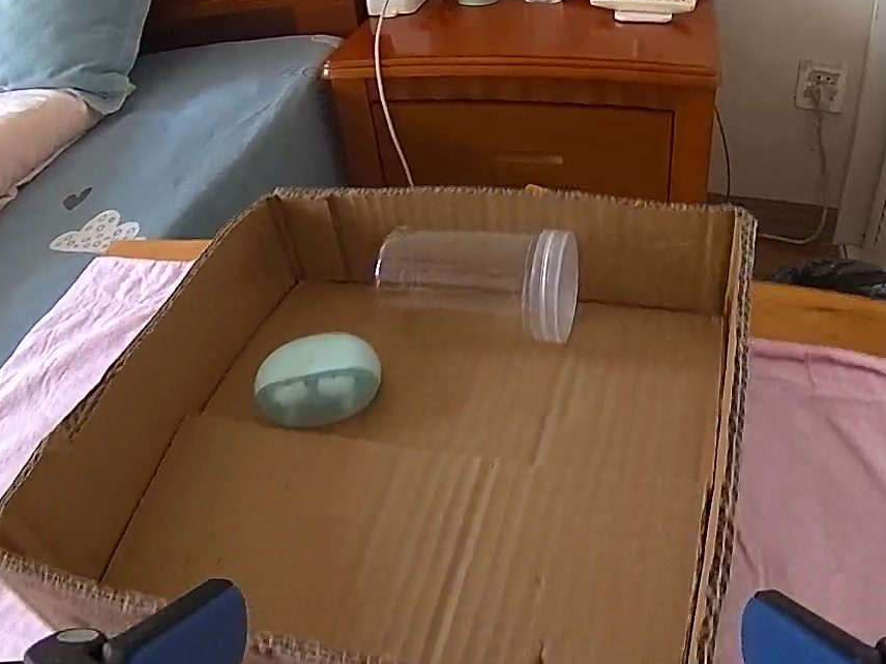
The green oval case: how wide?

6.0 centimeters

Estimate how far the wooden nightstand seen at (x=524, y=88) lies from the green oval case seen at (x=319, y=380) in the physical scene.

63.7 centimeters

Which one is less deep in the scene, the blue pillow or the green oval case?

the green oval case

